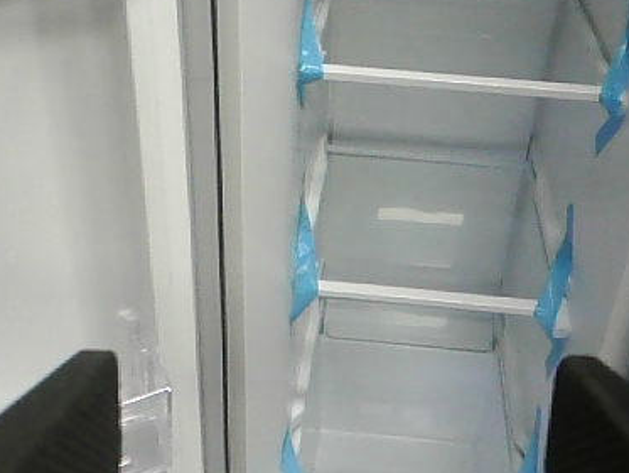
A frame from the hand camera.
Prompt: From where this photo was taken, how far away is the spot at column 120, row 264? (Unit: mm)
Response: 580 mm

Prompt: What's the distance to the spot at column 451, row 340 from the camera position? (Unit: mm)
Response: 1188 mm

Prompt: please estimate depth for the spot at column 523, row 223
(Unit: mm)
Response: 1078 mm

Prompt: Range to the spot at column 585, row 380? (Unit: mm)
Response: 107 mm

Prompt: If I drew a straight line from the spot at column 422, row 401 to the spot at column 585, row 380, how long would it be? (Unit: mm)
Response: 1148 mm

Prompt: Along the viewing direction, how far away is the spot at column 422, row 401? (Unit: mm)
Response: 1227 mm

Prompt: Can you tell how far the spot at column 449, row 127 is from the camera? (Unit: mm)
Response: 1078 mm

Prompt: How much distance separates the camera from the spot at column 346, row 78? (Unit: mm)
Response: 717 mm

